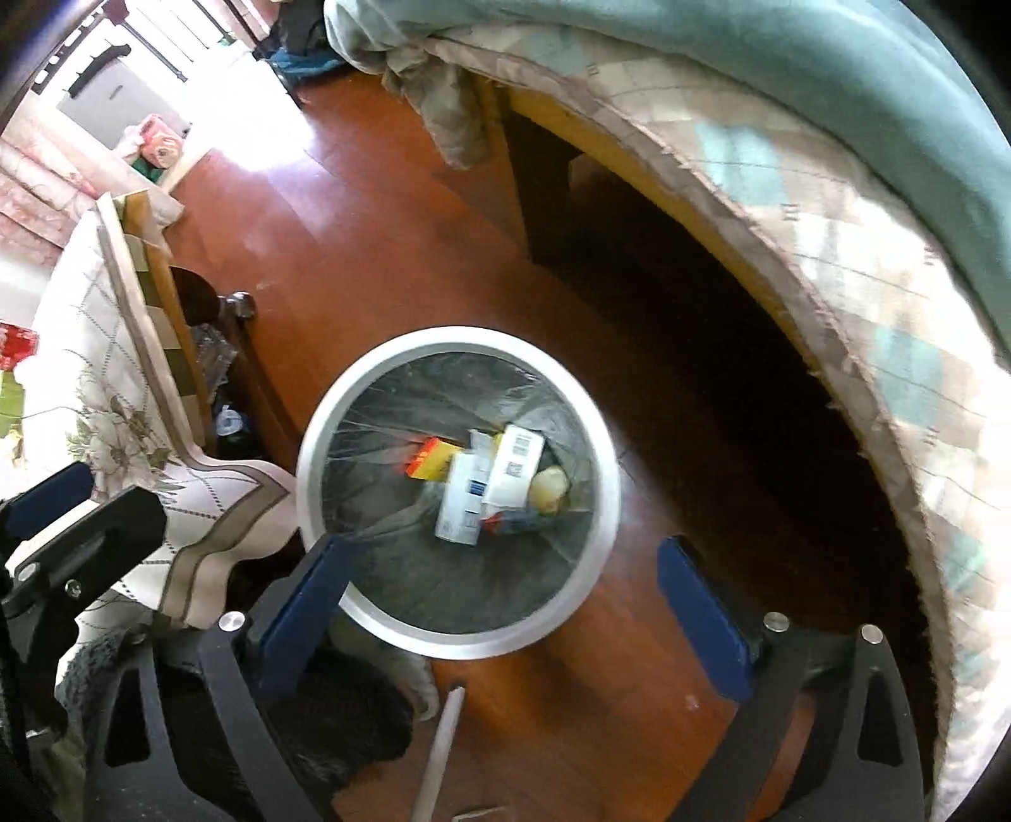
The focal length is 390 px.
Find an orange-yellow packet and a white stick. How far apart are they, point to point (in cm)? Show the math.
Orange-yellow packet: pixel (429, 458), depth ≈ 44.5 cm
White stick: pixel (438, 752), depth ≈ 33.6 cm
Gap across the image ≈ 34.6 cm
Depth gap = 44.5 - 33.6 = 10.9 cm
Distance = √(gap across the image² + depth gap²) = √(34.6² + 10.9²) = 36.3 cm
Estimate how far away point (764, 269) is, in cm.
10.6
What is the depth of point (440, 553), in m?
0.415
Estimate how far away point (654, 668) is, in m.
0.460
